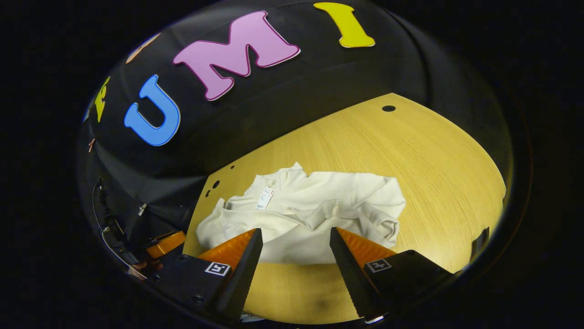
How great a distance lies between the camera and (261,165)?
580 mm

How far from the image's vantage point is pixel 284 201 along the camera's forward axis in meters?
0.38

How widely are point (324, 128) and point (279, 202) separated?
0.37m

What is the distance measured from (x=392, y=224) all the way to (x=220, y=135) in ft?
2.08

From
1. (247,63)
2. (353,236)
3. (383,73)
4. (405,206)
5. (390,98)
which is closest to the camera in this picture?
(353,236)

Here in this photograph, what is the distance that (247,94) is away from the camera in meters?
0.42

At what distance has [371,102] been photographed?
0.53m

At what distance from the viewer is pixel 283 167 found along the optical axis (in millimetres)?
506

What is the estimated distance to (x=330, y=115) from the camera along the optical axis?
60.4 cm

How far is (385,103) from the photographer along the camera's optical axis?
478 mm

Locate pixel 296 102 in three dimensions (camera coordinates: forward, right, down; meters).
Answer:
(0.498, 0.014, -0.278)

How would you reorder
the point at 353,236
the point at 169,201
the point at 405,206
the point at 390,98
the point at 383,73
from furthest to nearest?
the point at 169,201
the point at 390,98
the point at 383,73
the point at 405,206
the point at 353,236

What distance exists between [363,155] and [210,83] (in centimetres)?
53.8

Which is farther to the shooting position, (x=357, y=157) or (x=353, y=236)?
(x=357, y=157)

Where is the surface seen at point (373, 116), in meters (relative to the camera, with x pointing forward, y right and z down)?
(0.462, 0.307, -0.223)

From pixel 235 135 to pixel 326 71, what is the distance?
1.491 feet

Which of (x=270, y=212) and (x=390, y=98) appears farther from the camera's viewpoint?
(x=390, y=98)

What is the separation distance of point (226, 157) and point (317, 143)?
42.5cm

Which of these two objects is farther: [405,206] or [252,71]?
[252,71]

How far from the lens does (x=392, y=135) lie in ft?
1.18

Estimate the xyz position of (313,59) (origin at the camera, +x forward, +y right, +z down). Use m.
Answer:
(0.347, 0.067, -0.403)

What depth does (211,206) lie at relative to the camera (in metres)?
0.55

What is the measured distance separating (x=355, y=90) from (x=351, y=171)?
0.41 meters
